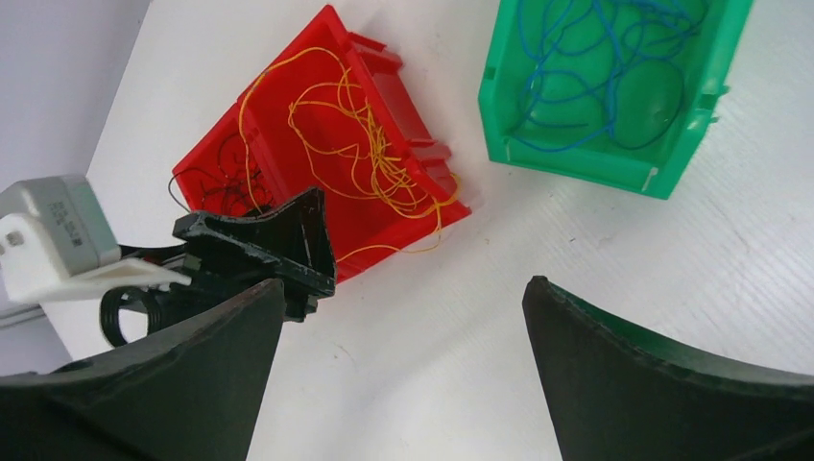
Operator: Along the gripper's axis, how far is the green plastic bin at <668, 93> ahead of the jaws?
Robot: 0.160 meters
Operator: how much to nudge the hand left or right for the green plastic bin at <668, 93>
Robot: Right by 0.171 meters
